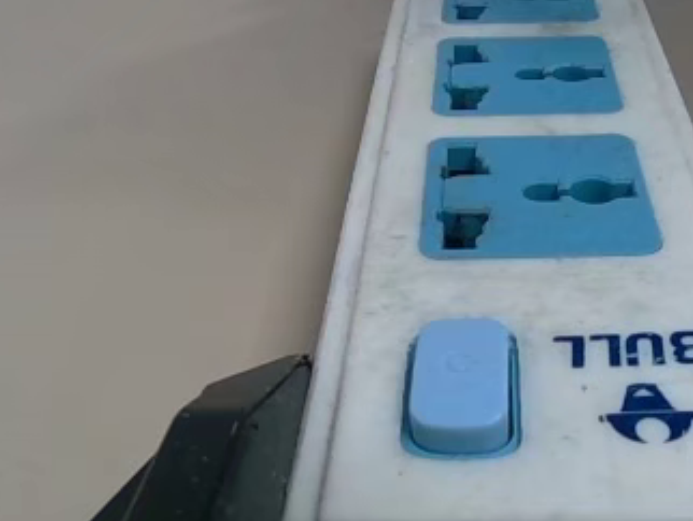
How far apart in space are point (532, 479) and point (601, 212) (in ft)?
0.160

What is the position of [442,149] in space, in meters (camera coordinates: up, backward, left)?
(0.018, -0.136, -0.016)

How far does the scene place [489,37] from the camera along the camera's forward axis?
0.171 m

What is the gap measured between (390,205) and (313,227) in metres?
0.052

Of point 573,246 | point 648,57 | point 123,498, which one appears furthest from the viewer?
point 648,57

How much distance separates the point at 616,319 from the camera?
9.8 cm

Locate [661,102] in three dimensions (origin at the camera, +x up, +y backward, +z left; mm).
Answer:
(28, -143, -55)

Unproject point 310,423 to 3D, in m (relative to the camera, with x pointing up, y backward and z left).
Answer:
(-0.018, -0.094, 0.004)

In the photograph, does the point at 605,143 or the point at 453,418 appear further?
the point at 605,143

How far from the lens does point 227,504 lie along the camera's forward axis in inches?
2.81

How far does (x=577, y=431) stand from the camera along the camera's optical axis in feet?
0.281

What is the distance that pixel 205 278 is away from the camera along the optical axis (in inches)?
6.52

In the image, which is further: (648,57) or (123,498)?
(648,57)

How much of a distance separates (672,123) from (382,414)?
78mm

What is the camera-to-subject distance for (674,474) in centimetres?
8.0

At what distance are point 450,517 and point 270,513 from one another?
0.057 ft

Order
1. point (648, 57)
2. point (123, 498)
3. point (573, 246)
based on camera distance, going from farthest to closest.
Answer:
point (648, 57), point (573, 246), point (123, 498)

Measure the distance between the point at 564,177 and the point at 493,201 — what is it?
0.012 metres

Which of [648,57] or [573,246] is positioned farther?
[648,57]

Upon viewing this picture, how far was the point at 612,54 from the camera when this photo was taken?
0.159 m

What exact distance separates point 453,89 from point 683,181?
48 millimetres

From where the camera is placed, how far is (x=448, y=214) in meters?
0.121

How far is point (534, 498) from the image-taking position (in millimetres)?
80
